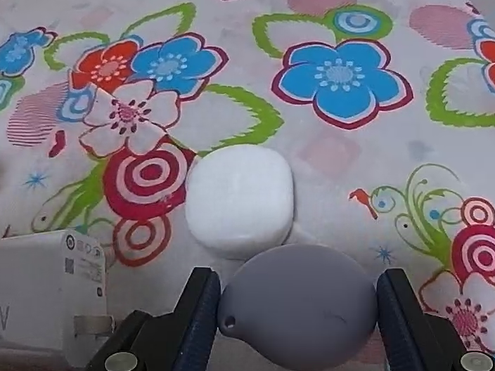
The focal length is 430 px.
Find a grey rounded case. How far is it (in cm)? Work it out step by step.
Position in the image: (301, 308)
Edges: (235, 271), (369, 338)
Apparent size = √((369 − 235)² + (338 − 271)²) = 150 px
True size ≈ 4.2 cm
Depth = focal length × true size / apparent size = 430 × 4.2 / 150 = 12.0 cm
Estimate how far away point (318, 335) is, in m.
0.110
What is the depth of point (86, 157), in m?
0.223
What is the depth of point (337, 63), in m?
0.262
